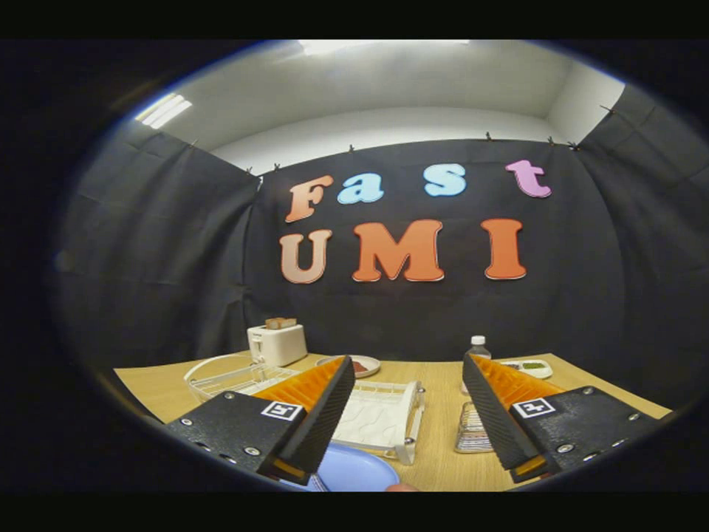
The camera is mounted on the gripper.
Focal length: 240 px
Please compare point 489,349 and point 236,213 and say which is nearer to the camera. Use a full sentence.
Out of point 489,349 and point 236,213, closest to the camera is point 489,349.
I want to know how far point 406,227 is from the camera. No need to be exact. Tell me briefly.
The photo places point 406,227 at a depth of 0.86 meters.
Need depth of point 230,367 from the camera. No need to be exact. Use a full sentence.
From the viewpoint of this photo, point 230,367 is 0.66 meters away.
Which of point 395,183 and point 433,320 is at the greater distance from the camera? Use a full sentence.
Of point 395,183 and point 433,320, the one with the larger depth is point 395,183.
How much distance separates the camera from point 492,143? No need to be exact. Tell me briefly.
Point 492,143 sits 0.79 meters from the camera.
how far between point 236,213 and point 406,227
No need to be exact. Use a full sentence.
In the real scene, point 236,213 and point 406,227 are separated by 0.90 meters, point to point.
So how far is point 230,367 from point 492,143? No need to be exact. Tell me briefly.
distance from point 230,367 to point 492,143 is roughly 1.41 meters
